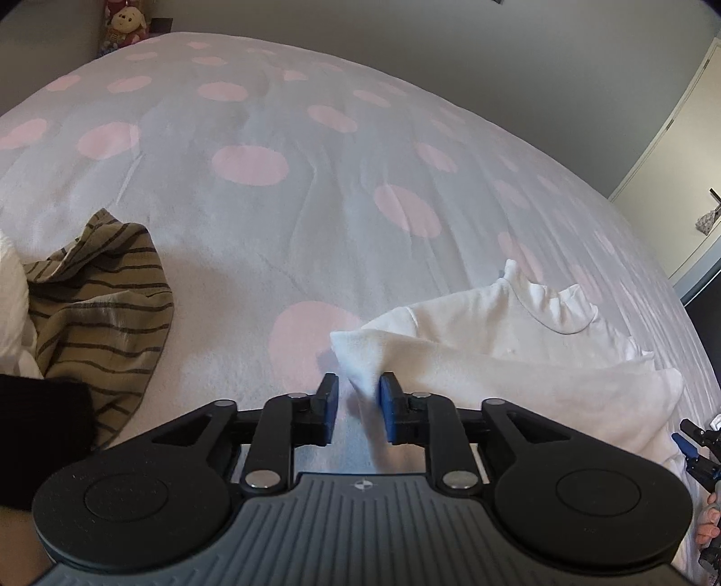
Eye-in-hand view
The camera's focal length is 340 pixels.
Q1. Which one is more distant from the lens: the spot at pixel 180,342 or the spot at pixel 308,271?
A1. It would be the spot at pixel 308,271.

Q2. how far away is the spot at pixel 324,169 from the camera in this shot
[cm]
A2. Approximately 30.3 cm.

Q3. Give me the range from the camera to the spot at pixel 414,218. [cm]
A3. 30.6 cm.

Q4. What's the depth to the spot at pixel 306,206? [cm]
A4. Its depth is about 26.0 cm.

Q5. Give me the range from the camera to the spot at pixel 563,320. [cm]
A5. That's 29.7 cm.

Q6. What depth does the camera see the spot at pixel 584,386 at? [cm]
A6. 25.6 cm.

